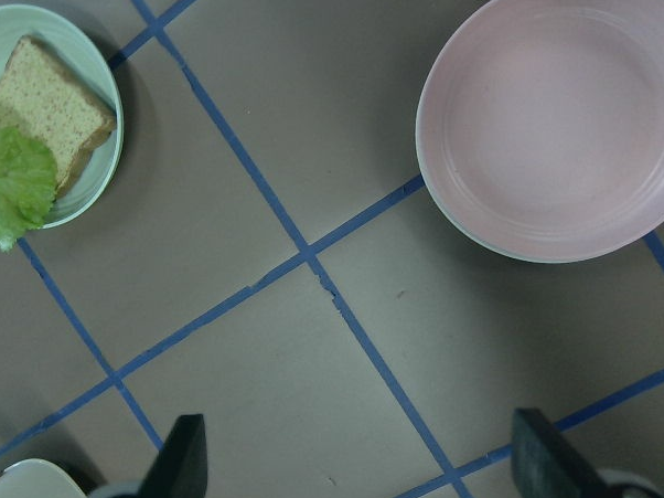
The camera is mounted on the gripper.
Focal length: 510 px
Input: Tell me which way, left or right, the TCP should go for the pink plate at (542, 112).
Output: right
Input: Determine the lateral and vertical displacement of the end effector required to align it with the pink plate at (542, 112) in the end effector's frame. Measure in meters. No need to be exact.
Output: right by 0.16 meters, then up by 0.13 meters
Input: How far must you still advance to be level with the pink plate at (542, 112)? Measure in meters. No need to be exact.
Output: 0.25 meters
